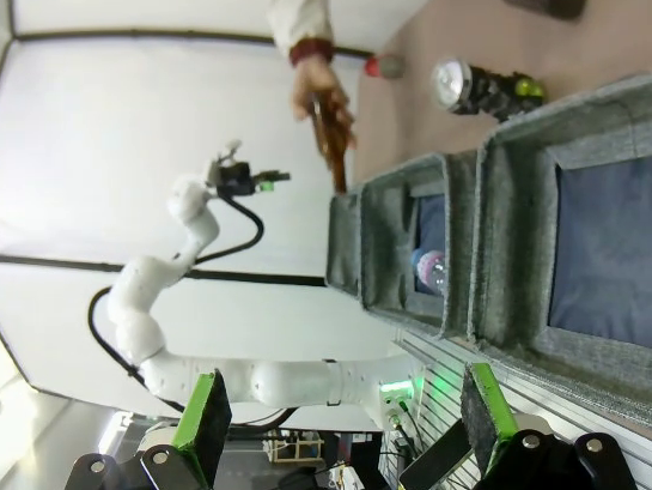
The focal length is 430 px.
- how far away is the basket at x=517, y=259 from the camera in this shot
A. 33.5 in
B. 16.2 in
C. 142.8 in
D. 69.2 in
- B. 16.2 in
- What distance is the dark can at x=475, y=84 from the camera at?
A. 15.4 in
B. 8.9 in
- A. 15.4 in
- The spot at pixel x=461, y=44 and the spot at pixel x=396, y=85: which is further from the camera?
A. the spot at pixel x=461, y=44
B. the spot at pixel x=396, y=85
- B. the spot at pixel x=396, y=85
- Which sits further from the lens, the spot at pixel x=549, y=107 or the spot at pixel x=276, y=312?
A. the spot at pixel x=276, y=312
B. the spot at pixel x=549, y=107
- A. the spot at pixel x=276, y=312
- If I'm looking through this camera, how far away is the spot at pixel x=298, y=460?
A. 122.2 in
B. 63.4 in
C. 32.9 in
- A. 122.2 in
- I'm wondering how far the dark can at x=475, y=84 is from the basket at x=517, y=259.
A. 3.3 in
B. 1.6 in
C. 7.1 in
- C. 7.1 in
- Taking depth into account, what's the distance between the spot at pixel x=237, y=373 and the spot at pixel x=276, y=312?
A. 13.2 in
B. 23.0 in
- B. 23.0 in
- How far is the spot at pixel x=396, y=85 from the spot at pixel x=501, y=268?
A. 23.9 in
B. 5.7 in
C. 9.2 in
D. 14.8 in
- A. 23.9 in
